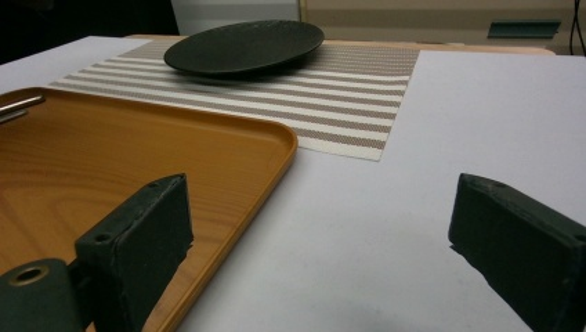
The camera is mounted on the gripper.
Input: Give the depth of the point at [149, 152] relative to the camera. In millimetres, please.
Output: 239 mm
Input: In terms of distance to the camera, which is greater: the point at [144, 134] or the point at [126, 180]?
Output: The point at [144, 134]
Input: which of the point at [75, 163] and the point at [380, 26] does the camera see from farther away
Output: The point at [380, 26]
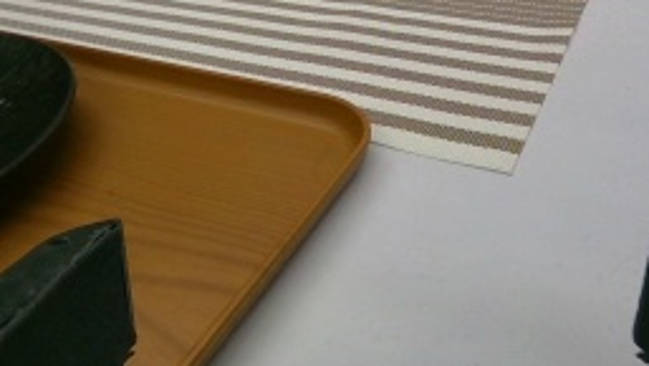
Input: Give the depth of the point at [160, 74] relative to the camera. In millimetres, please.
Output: 289 mm
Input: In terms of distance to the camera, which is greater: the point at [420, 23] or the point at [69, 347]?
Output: The point at [420, 23]
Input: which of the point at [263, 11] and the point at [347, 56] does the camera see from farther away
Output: The point at [263, 11]
